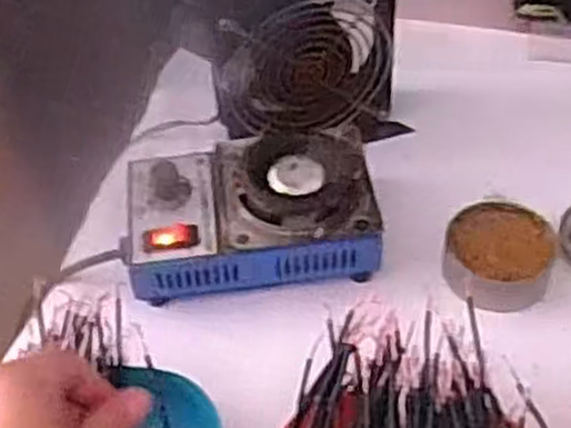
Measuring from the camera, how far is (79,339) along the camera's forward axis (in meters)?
0.463

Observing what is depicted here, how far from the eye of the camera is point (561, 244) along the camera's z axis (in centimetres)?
55.0

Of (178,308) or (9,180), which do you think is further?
(9,180)

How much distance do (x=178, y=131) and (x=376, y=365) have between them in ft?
0.863

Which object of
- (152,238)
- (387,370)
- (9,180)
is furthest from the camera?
(9,180)

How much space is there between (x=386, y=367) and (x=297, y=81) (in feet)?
0.725

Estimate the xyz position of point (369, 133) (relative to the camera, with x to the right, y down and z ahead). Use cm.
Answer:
(5.9, -5.6, 62.0)

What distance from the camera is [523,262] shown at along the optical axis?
0.507 meters

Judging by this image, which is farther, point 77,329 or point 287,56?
point 287,56

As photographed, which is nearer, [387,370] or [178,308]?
[387,370]

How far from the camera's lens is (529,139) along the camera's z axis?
0.614m

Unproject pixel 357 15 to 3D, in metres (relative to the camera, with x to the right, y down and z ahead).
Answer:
(0.047, -0.131, 0.579)

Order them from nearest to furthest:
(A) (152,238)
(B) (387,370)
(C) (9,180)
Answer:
(B) (387,370) → (A) (152,238) → (C) (9,180)

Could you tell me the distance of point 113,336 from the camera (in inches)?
18.61

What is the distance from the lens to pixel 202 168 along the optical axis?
553 mm

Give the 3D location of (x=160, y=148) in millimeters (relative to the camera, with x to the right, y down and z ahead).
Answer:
(-89, -47, 621)

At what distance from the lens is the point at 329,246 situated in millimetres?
516

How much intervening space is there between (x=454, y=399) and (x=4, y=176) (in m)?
0.979

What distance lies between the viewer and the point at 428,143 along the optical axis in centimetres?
62.0

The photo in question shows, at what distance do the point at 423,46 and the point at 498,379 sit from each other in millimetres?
274

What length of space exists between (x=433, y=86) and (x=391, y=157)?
62 millimetres

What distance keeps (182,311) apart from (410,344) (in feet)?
0.498

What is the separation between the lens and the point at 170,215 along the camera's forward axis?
20.94 inches
